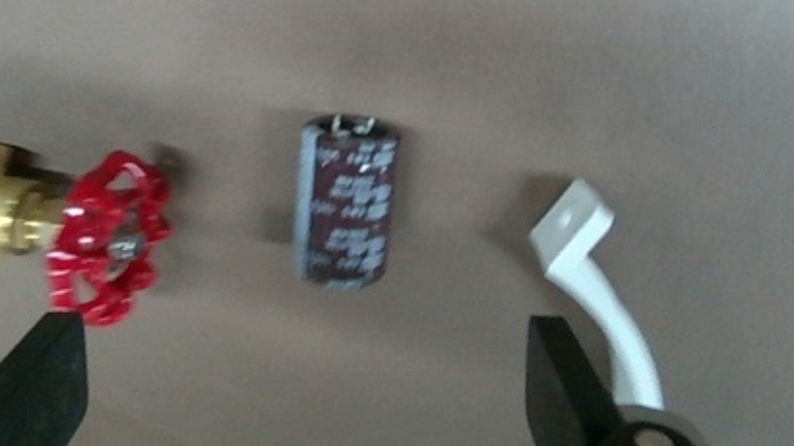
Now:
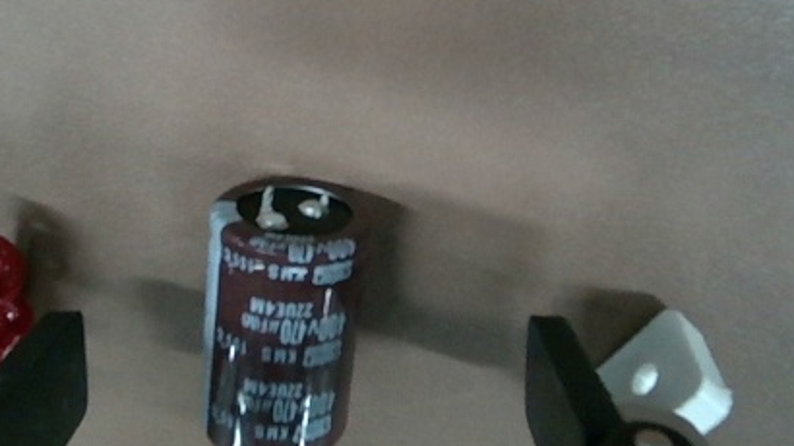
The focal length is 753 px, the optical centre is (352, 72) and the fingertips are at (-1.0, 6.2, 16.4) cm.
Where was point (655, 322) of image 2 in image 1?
[569, 189]
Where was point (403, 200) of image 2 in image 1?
[415, 124]
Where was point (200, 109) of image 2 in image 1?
[285, 75]
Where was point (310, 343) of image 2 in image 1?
[372, 203]
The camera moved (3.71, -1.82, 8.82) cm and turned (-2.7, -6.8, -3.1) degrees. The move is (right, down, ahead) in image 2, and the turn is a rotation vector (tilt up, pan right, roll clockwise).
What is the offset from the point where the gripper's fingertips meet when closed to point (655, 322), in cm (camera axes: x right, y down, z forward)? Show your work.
In image 1: (569, 189)
Lens distortion: small
Without the rotation = (569, 189) rotated by (2.7, 6.8, 3.1) degrees = (662, 171)
Disparity in y = 171 − 322 = -151 px
Pixels from centre = 171 − 72 = 99 px
Depth = (focal length × move down − pixels from centre × move ahead) / disparity = (753 × (-1.82) − 99 × 8.82) / (-151) = (-1370.46 − 873.18) / (-151) = -2243.64 / (-151) = 14.9 cm
Right of the camera = (x − centre x) × depth / focal length = (655 − 352) × 14.9 / 753 = 6.0 cm
Down from the camera = (y − centre y) × depth / focal length = (322 − 72) × 14.9 / 753 = 4.9 cm
Offset = (right, down, depth) − fingertips = (6.0, 4.9, 14.9) − (-1.0, 6.2, 16.4) = (7.0, -1.3, -1.5) cm
Between the fingers? no
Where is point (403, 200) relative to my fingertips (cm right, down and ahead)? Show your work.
In image 1: (415, 124)
Lens distortion: small
Without the rotation = (415, 124) rotated by (2.7, 6.8, 3.1) degrees = (504, 95)
Disparity in y = 95 − 200 = -105 px
Pixels from centre = 95 − 72 = 23 px
Depth = (focal length × move down − pixels from centre × move ahead) / disparity = (753 × (-1.82) − 23 × 8.82) / (-105) = (-1370.46 − 202.86) / (-105) = -1573.32 / (-105) = 15.0 cm
Right of the camera = (x − centre x) × depth / focal length = (403 − 352) × 15.0 / 753 = 1.0 cm
Down from the camera = (y − centre y) × depth / focal length = (200 − 72) × 15.0 / 753 = 2.5 cm
Offset = (right, down, depth) − fingertips = (1.0, 2.5, 15.0) − (-1.0, 6.2, 16.4) = (2.0, -3.7, -1.4) cm
Between the fingers? no
